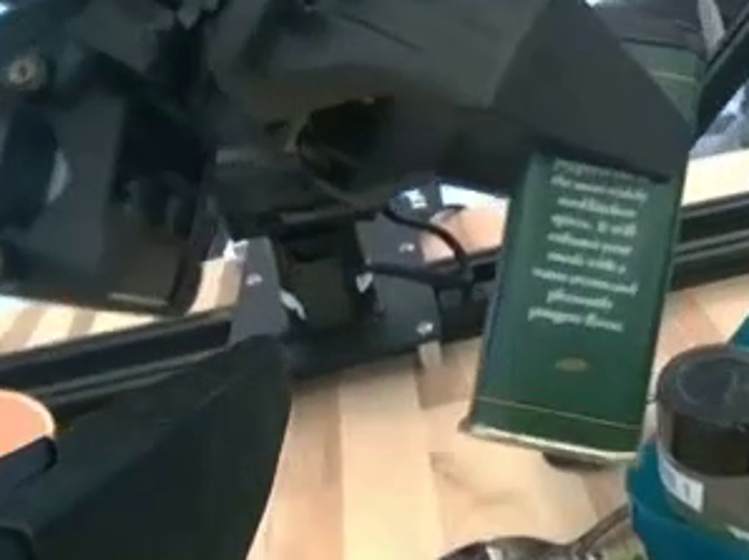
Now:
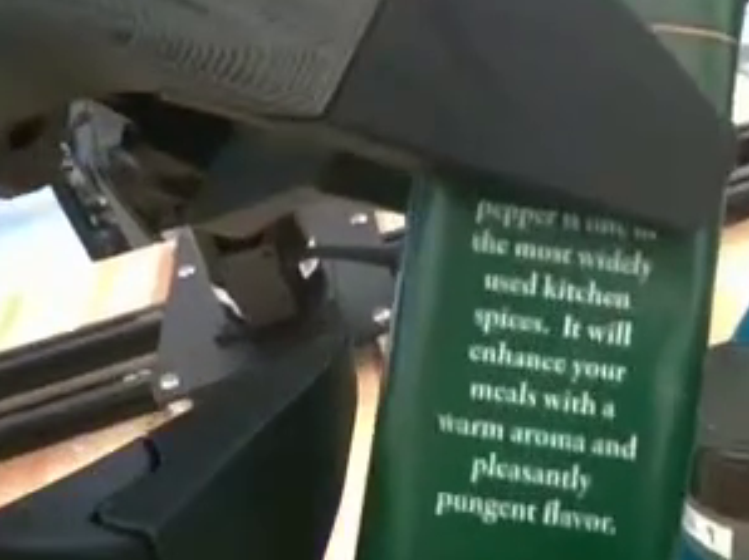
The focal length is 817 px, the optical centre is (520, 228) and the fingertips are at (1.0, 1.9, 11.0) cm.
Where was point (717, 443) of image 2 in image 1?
[694, 413]
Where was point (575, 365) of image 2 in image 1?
[604, 245]
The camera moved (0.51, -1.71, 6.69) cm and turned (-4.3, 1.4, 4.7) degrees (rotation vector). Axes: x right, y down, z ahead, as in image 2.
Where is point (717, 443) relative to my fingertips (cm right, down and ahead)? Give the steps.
In image 1: (694, 413)
Lens distortion: small
With the camera's turn undone = (694, 413) rotated by (4.3, -1.4, -4.7) degrees = (683, 335)
Disparity in y = 335 - 443 = -108 px
Pixels from centre = 335 - 228 = 107 px
Depth = (focal length * move down - pixels from centre * move ahead) / disparity = (817 * (-1.71) - 107 * 6.69) / (-108) = (-1397.07 - 715.83) / (-108) = -2112.9 / (-108) = 19.6 cm
Right of the camera = (x - centre x) * depth / focal length = (717 - 520) * 19.6 / 817 = 4.7 cm
Down from the camera = (y - centre y) * depth / focal length = (443 - 228) * 19.6 / 817 = 5.2 cm
From the fingertips = (right, down, depth) - fingertips = (4.7, 5.2, 19.6) - (1.0, 1.9, 11.0) = (3.7, 3.3, 8.6) cm
Is that point where the fingertips would close? no
